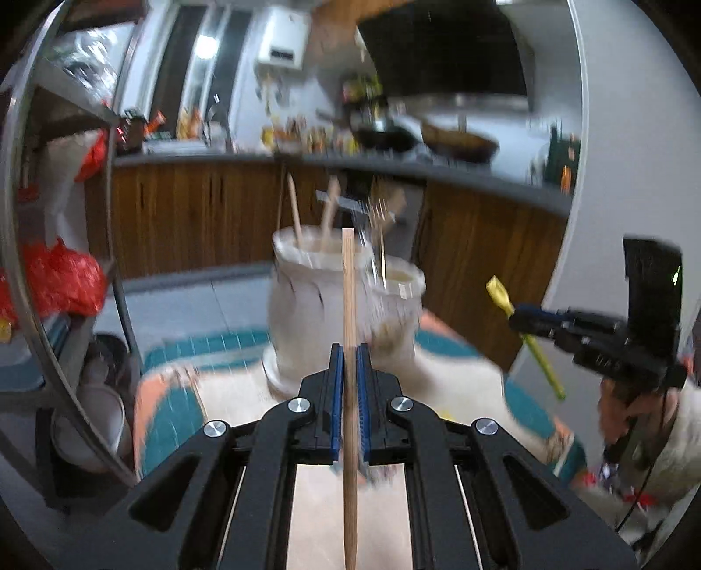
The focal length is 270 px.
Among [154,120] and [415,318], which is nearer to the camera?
[415,318]

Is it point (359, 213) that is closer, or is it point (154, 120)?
point (359, 213)

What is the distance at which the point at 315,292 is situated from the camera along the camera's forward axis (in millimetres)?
208

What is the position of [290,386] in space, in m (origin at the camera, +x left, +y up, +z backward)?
(0.055, -0.097, -0.246)

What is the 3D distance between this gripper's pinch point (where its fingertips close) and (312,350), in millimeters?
102

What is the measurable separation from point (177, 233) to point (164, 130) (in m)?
0.958

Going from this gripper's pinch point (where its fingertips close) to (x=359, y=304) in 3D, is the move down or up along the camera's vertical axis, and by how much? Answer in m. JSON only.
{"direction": "up", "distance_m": 0.021}

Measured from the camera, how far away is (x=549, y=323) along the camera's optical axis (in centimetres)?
17.1

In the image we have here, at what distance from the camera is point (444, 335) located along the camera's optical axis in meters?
0.410

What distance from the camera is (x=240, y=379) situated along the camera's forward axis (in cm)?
26.2

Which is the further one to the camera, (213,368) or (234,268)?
(234,268)

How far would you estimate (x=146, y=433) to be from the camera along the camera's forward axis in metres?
0.169

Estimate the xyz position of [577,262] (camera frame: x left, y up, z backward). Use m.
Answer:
(-0.385, 0.041, -0.328)

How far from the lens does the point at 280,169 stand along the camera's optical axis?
4.843 feet

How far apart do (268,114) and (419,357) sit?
2.084 metres

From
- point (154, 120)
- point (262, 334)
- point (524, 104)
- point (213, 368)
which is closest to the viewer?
point (213, 368)

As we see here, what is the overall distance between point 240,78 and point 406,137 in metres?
1.460

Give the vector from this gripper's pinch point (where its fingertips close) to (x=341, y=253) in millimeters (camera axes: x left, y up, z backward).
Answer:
(5, 68, -131)

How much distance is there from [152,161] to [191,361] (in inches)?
53.40

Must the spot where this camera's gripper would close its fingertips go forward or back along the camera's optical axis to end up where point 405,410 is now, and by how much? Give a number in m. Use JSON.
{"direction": "back", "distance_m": 0.054}

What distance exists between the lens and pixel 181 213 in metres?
1.247

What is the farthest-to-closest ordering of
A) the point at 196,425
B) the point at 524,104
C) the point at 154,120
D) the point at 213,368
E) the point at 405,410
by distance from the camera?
the point at 154,120 > the point at 524,104 > the point at 213,368 > the point at 196,425 > the point at 405,410

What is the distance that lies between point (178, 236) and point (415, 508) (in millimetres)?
1607

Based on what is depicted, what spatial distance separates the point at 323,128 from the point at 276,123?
391 mm

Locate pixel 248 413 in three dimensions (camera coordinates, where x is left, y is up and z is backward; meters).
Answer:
(0.094, -0.120, -0.226)

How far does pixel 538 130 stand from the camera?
2.559 ft

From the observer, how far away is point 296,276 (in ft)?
0.686
